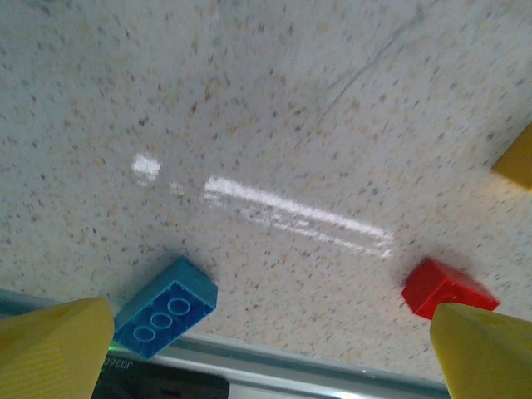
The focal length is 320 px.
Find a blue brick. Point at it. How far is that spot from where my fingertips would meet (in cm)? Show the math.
Where the fingertips would meet: pixel (270, 317), depth ≈ 9.3 cm
Blue brick: pixel (167, 307), depth ≈ 18.7 cm
Ahead = object depth - fingertip depth = 18.7 - 9.3 = 9.4 cm
Right of the fingertips ≈ -5.8 cm
Down from the fingertips ≈ 2.9 cm
Total distance = sqrt(ahead^2 + right^2 + down^2) = sqrt(9.4^2 + (-5.8)^2 + 2.9^2) = 11.4 cm
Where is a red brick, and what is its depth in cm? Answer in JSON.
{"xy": [445, 287], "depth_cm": 19.6}
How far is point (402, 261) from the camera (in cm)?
21.1
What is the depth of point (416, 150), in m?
0.176
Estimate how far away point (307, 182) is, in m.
0.181
